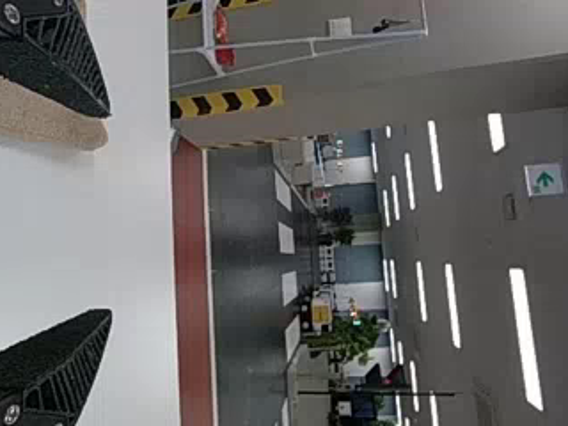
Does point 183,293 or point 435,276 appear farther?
point 435,276

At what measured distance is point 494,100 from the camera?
8.489 ft

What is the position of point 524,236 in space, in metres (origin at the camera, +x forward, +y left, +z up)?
(3.687, -2.231, -0.223)

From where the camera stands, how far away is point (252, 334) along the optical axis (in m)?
4.45

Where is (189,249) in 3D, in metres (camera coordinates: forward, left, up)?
(2.782, 0.695, -0.265)

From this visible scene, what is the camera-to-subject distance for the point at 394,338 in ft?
31.57

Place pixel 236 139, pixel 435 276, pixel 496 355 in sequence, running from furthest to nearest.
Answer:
pixel 435 276 → pixel 496 355 → pixel 236 139

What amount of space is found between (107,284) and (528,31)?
2449mm

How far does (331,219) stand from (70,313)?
994.8cm

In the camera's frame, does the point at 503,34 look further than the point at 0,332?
Yes

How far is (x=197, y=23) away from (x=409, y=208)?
729.2 centimetres

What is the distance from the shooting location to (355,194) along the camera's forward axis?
10.17 metres

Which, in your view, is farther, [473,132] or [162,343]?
[473,132]

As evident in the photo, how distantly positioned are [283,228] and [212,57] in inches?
217.27

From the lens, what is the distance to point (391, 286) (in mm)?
9334

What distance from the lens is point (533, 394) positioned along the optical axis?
3.71 meters

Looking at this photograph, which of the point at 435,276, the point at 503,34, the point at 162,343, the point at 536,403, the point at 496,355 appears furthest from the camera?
the point at 435,276

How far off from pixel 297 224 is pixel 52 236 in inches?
363.74

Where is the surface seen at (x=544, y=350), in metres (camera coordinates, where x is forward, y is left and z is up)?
(3.485, -2.275, -1.207)

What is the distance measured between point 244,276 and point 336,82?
103.98 inches

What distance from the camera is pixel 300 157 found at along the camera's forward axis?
7.77 meters

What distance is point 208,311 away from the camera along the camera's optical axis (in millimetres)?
3066

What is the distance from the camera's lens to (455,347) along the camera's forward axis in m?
6.28
